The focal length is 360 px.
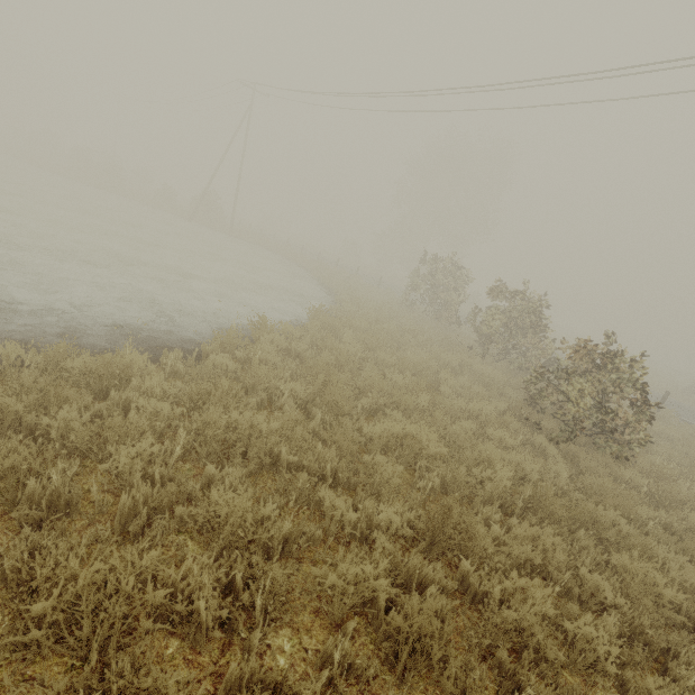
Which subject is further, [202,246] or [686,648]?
[202,246]

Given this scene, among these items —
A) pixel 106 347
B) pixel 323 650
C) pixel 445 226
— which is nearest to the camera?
pixel 323 650

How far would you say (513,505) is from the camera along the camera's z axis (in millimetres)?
5492

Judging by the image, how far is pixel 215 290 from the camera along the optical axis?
12.8m

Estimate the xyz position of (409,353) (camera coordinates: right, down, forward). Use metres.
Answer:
(1.87, 0.16, 10.85)

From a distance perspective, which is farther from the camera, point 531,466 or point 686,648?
point 531,466

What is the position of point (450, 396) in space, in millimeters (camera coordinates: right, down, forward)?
(2448, 1165, 8490)

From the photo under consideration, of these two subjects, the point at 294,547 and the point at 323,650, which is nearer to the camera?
the point at 323,650

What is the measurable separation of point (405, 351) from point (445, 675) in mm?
9213

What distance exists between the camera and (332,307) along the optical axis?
15.1 meters

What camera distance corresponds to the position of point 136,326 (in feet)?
24.4

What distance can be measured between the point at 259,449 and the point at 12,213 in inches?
658

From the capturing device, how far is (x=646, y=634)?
356cm

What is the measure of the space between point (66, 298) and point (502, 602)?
370 inches

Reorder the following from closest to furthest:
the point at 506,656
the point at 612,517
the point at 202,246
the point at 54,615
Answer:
1. the point at 54,615
2. the point at 506,656
3. the point at 612,517
4. the point at 202,246

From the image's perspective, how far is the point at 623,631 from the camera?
3.58 m

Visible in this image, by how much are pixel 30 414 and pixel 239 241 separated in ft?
94.6

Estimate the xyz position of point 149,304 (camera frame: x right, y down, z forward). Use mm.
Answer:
(-4971, -1078, 9062)

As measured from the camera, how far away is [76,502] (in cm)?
298

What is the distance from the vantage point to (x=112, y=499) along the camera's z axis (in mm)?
3372

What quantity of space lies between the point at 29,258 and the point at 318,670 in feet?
38.6
